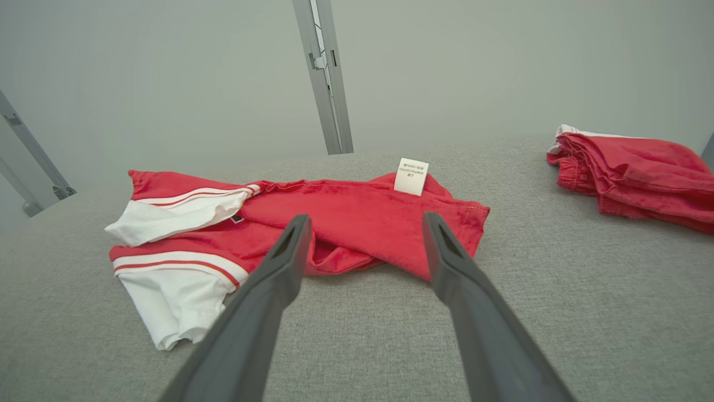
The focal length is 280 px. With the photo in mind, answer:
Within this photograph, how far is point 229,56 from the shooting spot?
0.672 metres

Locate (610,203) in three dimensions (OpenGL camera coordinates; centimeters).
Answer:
(22.7, -0.2, -24.2)

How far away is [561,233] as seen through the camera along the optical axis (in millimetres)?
242

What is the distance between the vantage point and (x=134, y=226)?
26.6 centimetres

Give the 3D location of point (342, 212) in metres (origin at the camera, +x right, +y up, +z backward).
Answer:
(-0.014, -0.011, -0.265)

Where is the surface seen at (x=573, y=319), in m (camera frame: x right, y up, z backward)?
(0.145, -0.079, -0.182)

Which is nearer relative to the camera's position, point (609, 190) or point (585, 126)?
point (609, 190)

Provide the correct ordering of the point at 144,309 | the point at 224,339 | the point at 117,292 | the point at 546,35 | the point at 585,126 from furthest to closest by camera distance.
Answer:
1. the point at 585,126
2. the point at 546,35
3. the point at 117,292
4. the point at 144,309
5. the point at 224,339

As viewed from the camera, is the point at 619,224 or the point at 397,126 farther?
the point at 397,126

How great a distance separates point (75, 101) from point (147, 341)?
96.8 centimetres

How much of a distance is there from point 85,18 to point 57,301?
785mm

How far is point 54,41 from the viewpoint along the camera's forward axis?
2.241 feet

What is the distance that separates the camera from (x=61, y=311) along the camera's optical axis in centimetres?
24.9

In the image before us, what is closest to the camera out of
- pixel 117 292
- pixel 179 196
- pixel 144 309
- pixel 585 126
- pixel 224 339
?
pixel 224 339

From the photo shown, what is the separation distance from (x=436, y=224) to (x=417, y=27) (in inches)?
25.65

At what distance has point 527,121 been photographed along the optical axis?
2.269 ft

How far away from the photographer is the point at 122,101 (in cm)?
76.4

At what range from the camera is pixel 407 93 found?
68.5 centimetres

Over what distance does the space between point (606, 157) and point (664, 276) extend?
0.355 ft

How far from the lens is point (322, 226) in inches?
9.73

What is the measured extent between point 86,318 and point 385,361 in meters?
0.269

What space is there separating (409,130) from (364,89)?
0.158 meters

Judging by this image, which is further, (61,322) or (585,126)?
(585,126)
